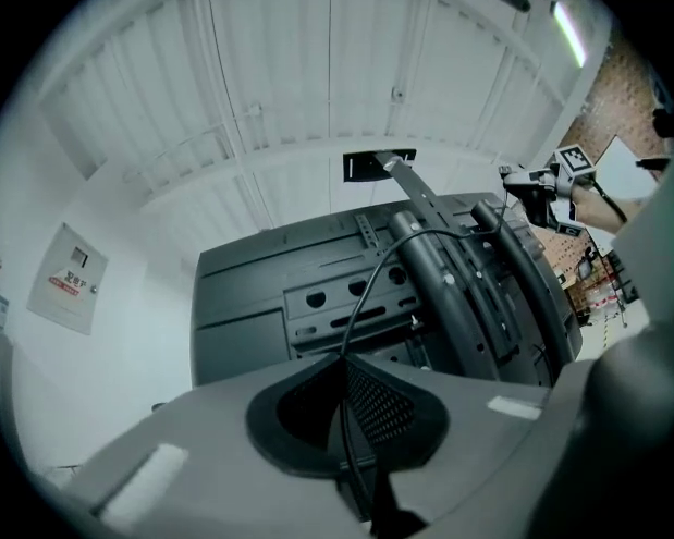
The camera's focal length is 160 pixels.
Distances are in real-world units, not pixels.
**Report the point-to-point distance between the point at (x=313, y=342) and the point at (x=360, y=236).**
27.7 cm

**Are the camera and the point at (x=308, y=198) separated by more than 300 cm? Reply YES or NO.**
NO

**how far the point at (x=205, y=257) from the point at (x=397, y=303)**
54.3 cm

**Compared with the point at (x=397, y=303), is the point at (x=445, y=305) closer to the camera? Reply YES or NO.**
YES

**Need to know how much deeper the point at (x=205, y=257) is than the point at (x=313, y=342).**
21.2 cm

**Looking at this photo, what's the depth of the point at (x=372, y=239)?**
35.6 cm

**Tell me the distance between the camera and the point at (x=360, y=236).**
40.3 cm

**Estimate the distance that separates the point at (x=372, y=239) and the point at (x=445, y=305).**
21.4 cm

